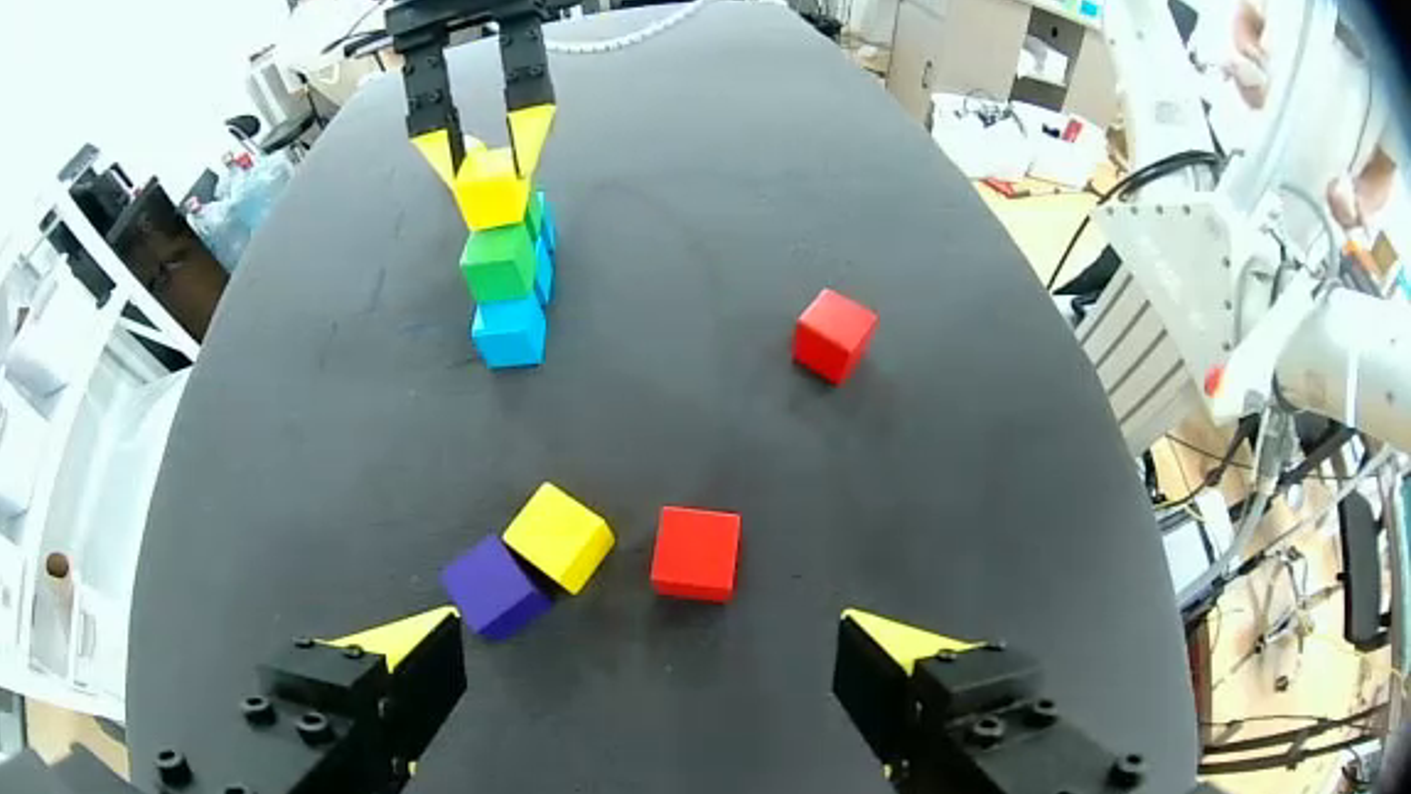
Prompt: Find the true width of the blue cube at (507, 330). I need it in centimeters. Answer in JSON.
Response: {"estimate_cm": 3.7}

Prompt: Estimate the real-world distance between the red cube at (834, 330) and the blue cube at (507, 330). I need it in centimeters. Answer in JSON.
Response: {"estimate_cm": 16.0}

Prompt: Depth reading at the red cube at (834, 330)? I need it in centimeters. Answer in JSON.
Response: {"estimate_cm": 23.0}

